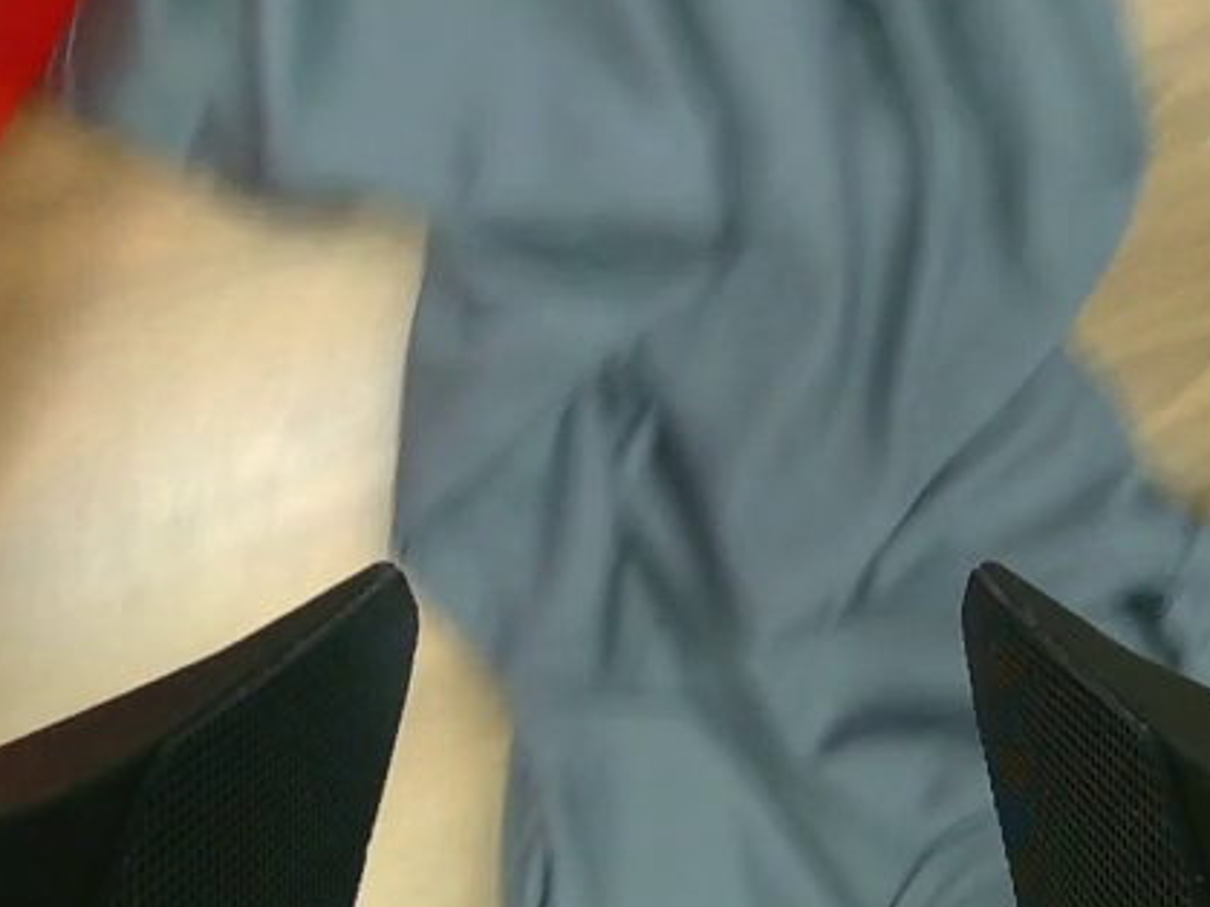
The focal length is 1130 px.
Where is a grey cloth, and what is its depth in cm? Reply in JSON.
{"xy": [752, 99], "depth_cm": 29.1}
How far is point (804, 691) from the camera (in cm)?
30.3
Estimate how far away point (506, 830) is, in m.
0.293
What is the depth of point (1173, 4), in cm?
30.8
